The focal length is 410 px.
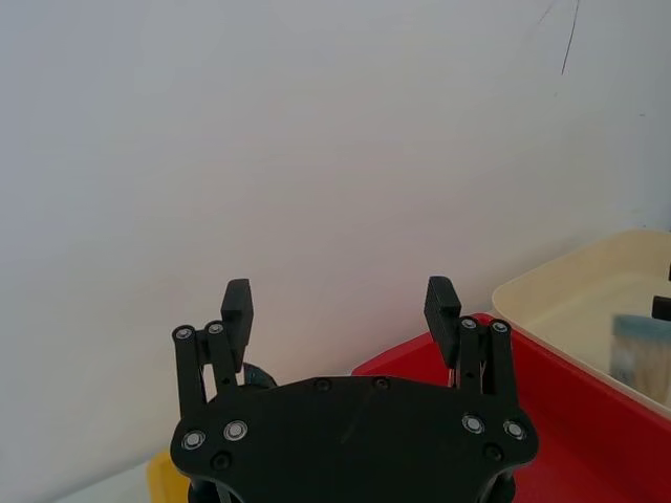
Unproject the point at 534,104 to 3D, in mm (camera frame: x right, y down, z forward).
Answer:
(244, -182, 500)

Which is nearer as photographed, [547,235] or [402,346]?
[402,346]

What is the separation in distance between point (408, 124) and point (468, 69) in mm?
91

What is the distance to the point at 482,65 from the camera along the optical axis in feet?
1.446

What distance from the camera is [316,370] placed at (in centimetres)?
47.4

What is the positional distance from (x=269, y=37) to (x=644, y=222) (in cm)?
75.6

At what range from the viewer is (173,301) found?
1.195ft

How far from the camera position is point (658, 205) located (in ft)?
2.468

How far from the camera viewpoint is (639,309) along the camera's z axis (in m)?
0.580

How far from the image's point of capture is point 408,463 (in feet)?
0.323

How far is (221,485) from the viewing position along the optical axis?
96mm

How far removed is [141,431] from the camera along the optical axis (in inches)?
15.40

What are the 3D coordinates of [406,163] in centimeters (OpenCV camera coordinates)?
(7.6, -9.5, 44.0)

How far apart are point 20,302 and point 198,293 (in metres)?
0.131

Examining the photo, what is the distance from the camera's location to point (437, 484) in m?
0.094

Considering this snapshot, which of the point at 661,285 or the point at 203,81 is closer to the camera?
the point at 203,81

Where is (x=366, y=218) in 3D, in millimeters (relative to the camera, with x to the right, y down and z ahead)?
(34, -37, 439)

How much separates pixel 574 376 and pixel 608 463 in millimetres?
74

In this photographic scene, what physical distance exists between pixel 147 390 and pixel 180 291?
10.1 cm

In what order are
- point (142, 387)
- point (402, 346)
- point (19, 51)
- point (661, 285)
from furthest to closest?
1. point (661, 285)
2. point (402, 346)
3. point (142, 387)
4. point (19, 51)

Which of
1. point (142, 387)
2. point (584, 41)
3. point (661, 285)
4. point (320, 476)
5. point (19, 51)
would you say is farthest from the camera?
point (661, 285)

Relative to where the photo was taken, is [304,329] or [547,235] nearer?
[304,329]

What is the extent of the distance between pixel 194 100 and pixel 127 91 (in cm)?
4.7
